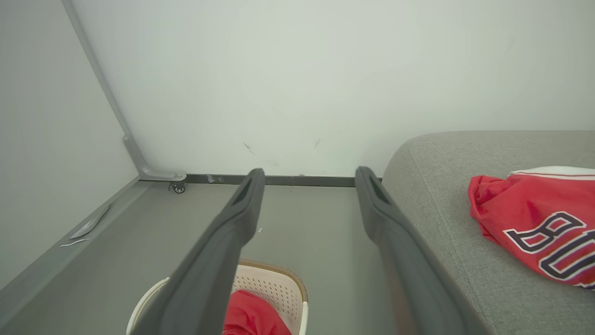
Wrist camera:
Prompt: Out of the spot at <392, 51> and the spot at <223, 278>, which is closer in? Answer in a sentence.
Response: Of the spot at <392, 51> and the spot at <223, 278>, the camera is closer to the spot at <223, 278>.

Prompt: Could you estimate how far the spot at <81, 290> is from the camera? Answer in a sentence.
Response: From the viewpoint of this photo, the spot at <81, 290> is 61 centimeters away.

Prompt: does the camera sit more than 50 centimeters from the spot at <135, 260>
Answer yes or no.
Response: Yes.

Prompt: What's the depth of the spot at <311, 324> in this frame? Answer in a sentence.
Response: Measured from the camera, the spot at <311, 324> is 50 centimeters away.

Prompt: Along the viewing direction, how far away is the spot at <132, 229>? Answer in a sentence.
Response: The depth of the spot at <132, 229> is 79 centimeters.

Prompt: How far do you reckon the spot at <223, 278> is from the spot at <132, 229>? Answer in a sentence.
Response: Measured point to point, the spot at <223, 278> and the spot at <132, 229> are 92 centimeters apart.

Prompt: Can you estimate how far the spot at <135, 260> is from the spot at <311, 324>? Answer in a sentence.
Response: The spot at <311, 324> and the spot at <135, 260> are 55 centimeters apart.

